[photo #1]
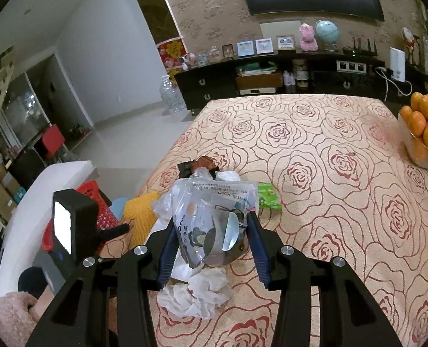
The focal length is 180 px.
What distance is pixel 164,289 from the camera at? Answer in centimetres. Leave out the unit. 17.9
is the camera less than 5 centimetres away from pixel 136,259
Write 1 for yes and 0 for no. 0
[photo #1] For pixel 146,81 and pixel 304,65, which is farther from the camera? pixel 146,81
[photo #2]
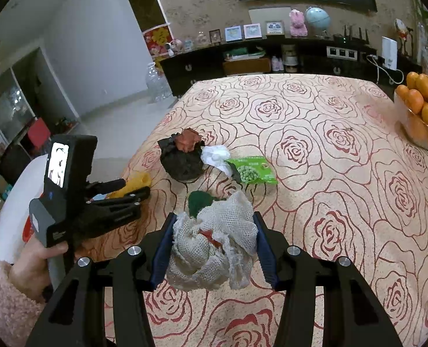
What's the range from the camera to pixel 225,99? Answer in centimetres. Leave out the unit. 42.7
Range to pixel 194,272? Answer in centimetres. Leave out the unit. 9.4
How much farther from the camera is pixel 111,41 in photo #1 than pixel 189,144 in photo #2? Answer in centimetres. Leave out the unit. 140.3
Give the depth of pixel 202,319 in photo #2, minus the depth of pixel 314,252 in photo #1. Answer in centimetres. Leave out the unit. -4.9
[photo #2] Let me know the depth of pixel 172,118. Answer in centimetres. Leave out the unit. 43.1
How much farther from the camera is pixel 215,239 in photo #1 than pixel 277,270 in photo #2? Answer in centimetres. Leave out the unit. 3.6
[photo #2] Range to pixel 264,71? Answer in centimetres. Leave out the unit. 115.5
